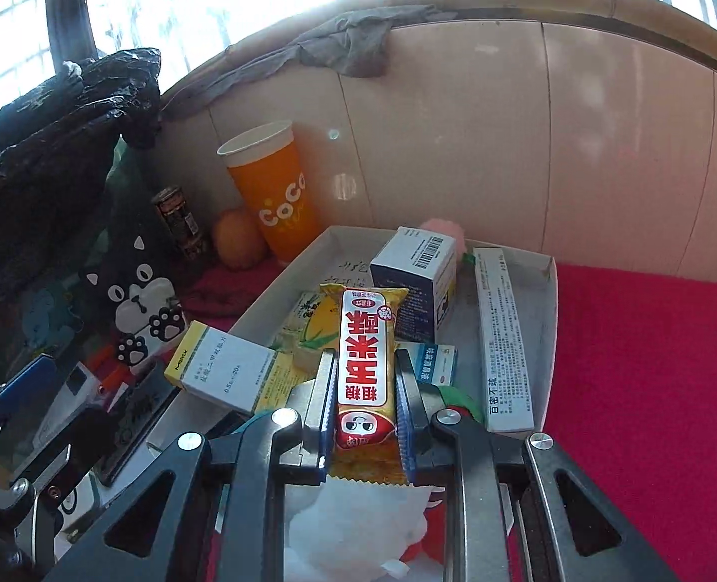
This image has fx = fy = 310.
point (232, 321) depth (from camera) - 34 cm
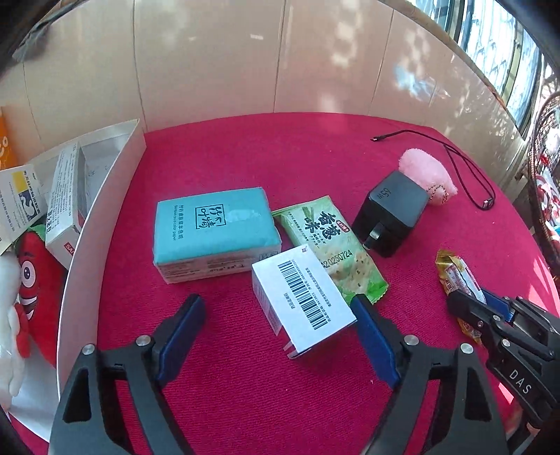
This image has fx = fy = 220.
point (273, 95) depth (from camera) - 28 cm
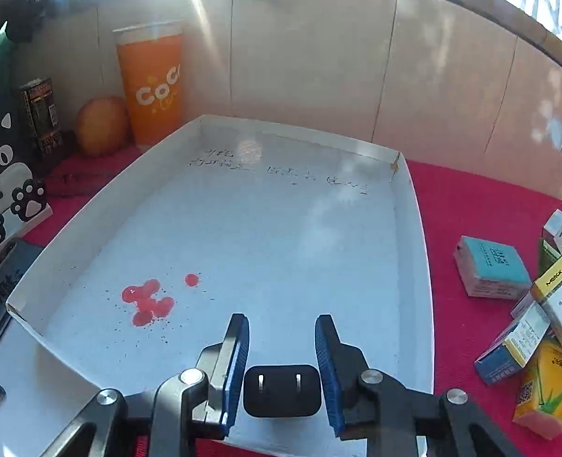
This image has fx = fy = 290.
point (294, 387) depth (from camera) - 9 cm
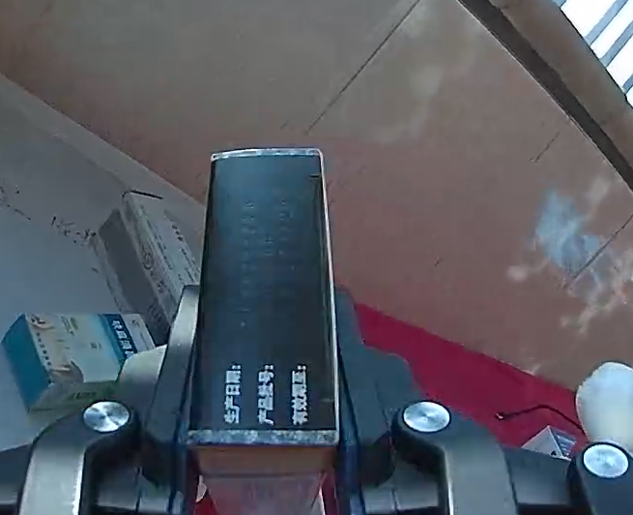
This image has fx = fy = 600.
point (534, 272) depth (from camera) - 61 cm
